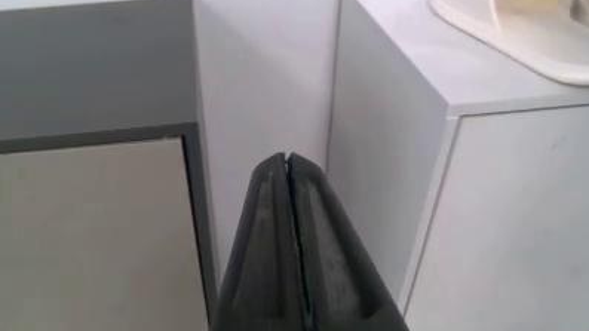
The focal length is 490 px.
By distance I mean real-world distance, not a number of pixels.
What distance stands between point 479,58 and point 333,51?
222 mm

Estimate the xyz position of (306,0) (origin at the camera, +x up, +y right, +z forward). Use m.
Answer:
(0.179, 0.011, 0.542)

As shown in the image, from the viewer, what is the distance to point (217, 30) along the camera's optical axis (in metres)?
0.542

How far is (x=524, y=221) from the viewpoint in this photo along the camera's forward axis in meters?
0.412

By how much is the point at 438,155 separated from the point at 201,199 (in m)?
0.172

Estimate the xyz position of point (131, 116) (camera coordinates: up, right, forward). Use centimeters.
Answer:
(3.2, -10.6, 30.9)

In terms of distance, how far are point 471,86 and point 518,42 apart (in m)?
0.071

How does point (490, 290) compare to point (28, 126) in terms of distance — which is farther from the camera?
point (490, 290)

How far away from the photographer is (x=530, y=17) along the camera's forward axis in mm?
436

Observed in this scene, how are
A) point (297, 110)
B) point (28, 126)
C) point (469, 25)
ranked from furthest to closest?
point (297, 110) > point (469, 25) > point (28, 126)

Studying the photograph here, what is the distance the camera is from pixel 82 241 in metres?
0.340

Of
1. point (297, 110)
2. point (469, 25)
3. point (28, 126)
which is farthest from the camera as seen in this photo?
point (297, 110)

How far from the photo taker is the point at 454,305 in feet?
1.547

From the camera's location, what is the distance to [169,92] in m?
0.333

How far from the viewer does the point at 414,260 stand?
0.419m

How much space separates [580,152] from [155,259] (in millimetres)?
329

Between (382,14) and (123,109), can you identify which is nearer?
(123,109)

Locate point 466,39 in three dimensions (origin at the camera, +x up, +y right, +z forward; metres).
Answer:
(0.103, 0.140, 0.419)

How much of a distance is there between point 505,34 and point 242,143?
332mm

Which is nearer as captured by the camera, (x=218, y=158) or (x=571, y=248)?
(x=571, y=248)

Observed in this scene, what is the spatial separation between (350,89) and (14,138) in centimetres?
35.1

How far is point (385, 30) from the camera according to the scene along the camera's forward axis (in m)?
0.434

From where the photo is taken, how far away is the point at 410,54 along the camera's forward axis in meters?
0.397
